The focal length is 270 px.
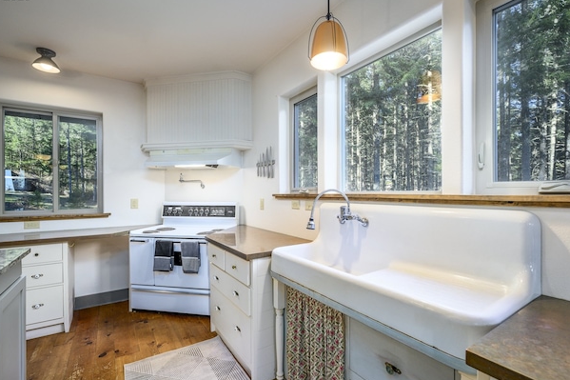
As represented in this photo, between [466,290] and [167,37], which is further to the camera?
[167,37]

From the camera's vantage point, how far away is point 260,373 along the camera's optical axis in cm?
163

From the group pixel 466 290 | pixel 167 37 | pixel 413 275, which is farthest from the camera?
pixel 167 37

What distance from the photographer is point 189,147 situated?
112 inches

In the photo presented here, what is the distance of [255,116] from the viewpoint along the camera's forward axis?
9.46 ft

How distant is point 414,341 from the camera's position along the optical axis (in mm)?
812

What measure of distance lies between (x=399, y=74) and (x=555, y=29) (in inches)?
27.1

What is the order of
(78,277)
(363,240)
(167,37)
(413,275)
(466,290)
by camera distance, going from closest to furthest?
(466,290)
(413,275)
(363,240)
(167,37)
(78,277)

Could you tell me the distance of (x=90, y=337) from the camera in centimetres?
223

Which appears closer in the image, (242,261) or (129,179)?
(242,261)

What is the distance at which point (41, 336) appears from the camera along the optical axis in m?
2.24

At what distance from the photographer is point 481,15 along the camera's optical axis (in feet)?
3.95

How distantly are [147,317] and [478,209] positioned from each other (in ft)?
9.02

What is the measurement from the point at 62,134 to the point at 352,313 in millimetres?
3324

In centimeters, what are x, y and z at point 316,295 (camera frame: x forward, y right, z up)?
(122, 14, -47)

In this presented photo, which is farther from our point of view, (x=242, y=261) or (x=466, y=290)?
(x=242, y=261)

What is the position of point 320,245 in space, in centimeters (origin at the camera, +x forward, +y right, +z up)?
(174, 23, -35)

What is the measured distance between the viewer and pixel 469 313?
0.70 meters

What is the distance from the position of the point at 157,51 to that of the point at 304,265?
2287mm

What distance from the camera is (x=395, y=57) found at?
1.62 meters

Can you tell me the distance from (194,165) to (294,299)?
1.81m

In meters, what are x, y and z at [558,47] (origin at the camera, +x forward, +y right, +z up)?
(1.01, 1.04, 0.54)

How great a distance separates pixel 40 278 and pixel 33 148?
1341mm
